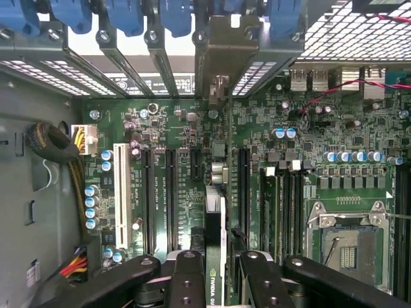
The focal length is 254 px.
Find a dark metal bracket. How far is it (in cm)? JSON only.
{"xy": [221, 58], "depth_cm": 12.0}
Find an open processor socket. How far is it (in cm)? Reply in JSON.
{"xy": [347, 244], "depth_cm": 22.5}
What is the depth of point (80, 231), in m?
0.218
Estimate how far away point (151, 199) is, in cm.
21.6
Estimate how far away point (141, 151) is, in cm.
21.2
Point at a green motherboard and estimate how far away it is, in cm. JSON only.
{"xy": [187, 127], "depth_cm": 21.7}
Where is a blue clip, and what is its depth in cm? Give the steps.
Location: (122, 16)
Opposite edges: (109, 18), (143, 18)
Size in pixels = 143 - 109 = 34 px
Actual size ≈ 1.3 cm
Distance from the camera = focal length · actual size / size in pixels = 254 · 1.3 / 34 = 9.7 cm
